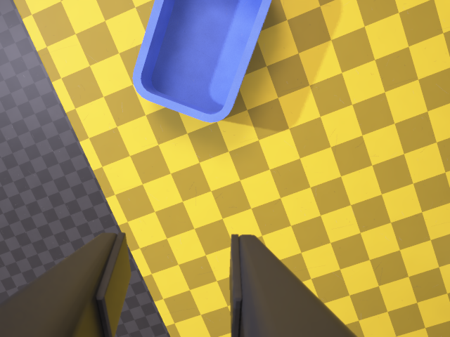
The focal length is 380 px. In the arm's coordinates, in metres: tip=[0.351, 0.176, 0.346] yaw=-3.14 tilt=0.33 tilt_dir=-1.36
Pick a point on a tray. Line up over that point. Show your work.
Tray: pixel (198, 54)
Where the gripper would land: (227, 135)
Error right in the picture: about -0.029 m
Error up in the picture: about 0.078 m
Picture right, in the arm's axes = (cos(yaw), sin(yaw)) = (cos(-3.14), sin(-3.14)) = (-1.000, -0.002)
Picture up, in the arm's axes = (-sin(yaw), cos(yaw)) = (0.002, -1.000)
Move = error right * picture right + error up * picture up = -0.029 * (-1.000, -0.002) + 0.078 * (0.002, -1.000) = (0.029, -0.078) m
New position = tip + move = (0.351, 0.176) + (0.029, -0.078) = (0.380, 0.098) m
Distance to move = sqrt(0.029^2 + (-0.078)^2) = 0.083 m
Already lined up (within 0.02 m)? 0.083 >= 0.02, so no
